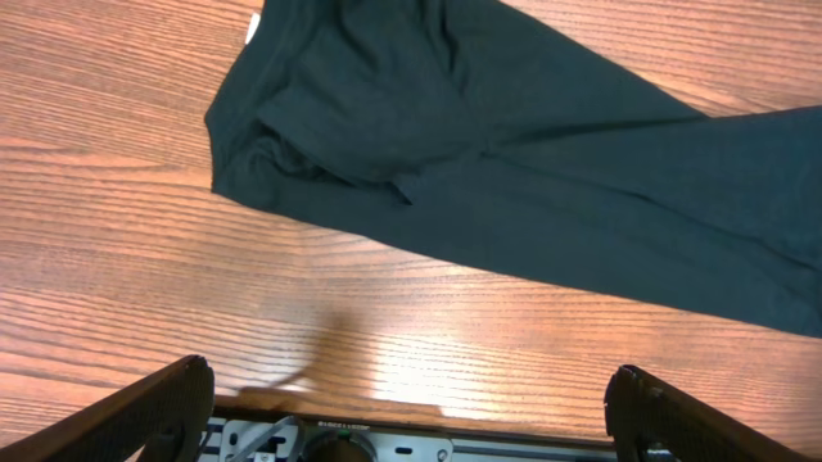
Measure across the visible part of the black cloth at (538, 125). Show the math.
Actual size ≈ 22.6 cm
Edges: (502, 272), (561, 34)
Size in pixels = √((561 - 502)² + (272 - 34)²) = 245 px
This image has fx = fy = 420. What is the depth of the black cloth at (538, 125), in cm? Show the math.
Distance from the camera = focal length × actual size / size in pixels = 420 × 22.6 / 245 = 38.7 cm
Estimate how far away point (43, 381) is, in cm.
34.9
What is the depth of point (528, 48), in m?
0.378
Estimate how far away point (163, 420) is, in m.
0.077
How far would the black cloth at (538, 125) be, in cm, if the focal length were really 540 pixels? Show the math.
Distance from the camera = focal length × actual size / size in pixels = 540 × 22.6 / 245 = 49.8 cm
